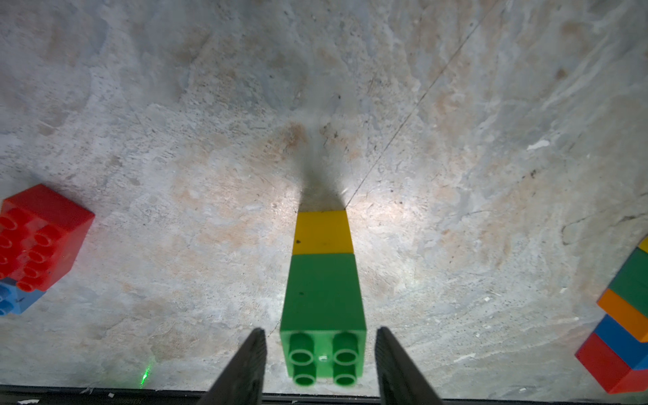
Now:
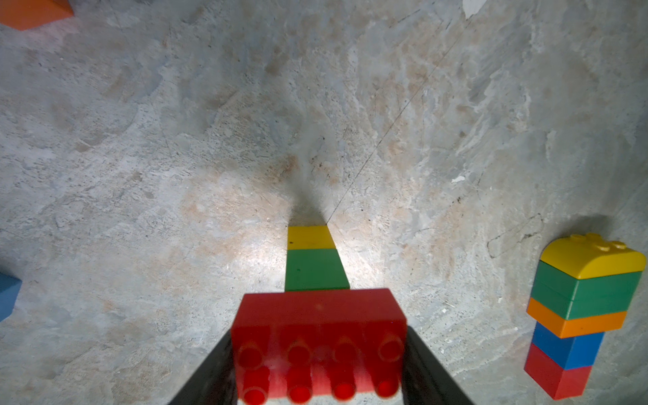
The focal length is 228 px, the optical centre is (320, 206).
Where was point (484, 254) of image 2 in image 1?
[554, 240]
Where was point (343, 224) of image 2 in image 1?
[366, 209]
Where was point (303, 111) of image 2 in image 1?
[308, 57]
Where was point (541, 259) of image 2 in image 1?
[638, 247]
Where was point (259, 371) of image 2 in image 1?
moved
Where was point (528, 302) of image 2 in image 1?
[602, 293]
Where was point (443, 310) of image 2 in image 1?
[486, 298]
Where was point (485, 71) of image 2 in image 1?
out of view
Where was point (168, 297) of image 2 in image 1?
[181, 280]
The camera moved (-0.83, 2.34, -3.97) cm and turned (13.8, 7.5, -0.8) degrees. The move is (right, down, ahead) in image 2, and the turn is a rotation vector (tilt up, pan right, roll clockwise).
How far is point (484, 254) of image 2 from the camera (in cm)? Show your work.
Same point in image 1: (554, 240)
Lens distortion: small
Without the rotation = (554, 240) rotated by (-13.8, -7.5, 0.8) degrees = (511, 295)
Shift in y = 295 - 254 = 41 px
Pixels from centre = 295 - 206 = 89 px
Depth = (focal length * move down - pixels from centre * move ahead) / shift = (228 * 2.34 - 89 * (-3.97)) / 41 = (533.52 - (-353.33)) / 41 = 886.85 / 41 = 21.6 cm
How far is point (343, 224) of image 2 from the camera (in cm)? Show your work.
Same point in image 1: (366, 209)
Lens distortion: small
Without the rotation = (366, 209) rotated by (-13.8, -7.5, 0.8) degrees = (336, 265)
Shift in y = 265 - 224 = 41 px
Pixels from centre = 265 - 206 = 59 px
Depth = (focal length * move down - pixels from centre * move ahead) / shift = (228 * 2.34 - 59 * (-3.97)) / 41 = (533.52 - (-234.23)) / 41 = 767.75 / 41 = 18.7 cm
